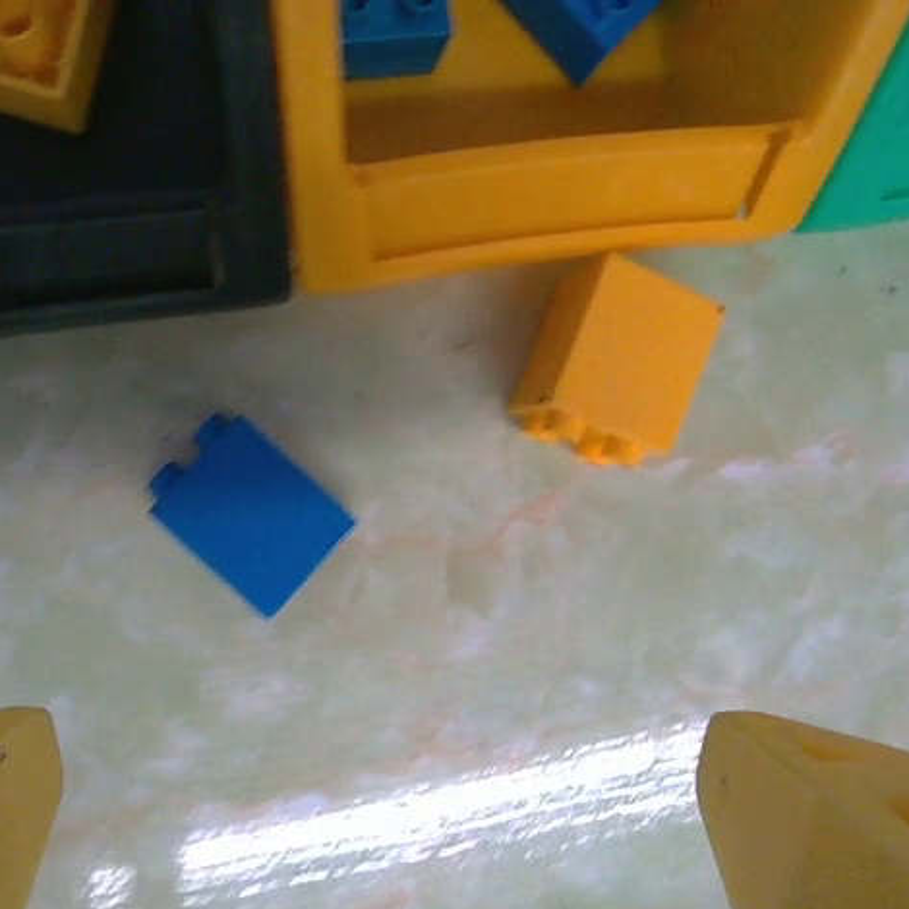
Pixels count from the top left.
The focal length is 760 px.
Input: Looking at this photo, what's the depth of the black bin at (0, 269) in cm?
Output: 14.8 centimetres
Input: Looking at this photo, what's the depth of the stray orange-yellow brick at (615, 364) in cm?
Output: 17.4 centimetres
Input: Looking at this photo, what's the depth of the orange bin at (563, 184) in cm?
Output: 16.1 centimetres
Input: Looking at this photo, what's the depth of the loose blue brick at (248, 515) in cm?
Output: 17.9 centimetres
Input: will need to grip the loose blue brick at (248, 515), how wide is it
Measure in cm.
Output: 4.0 centimetres
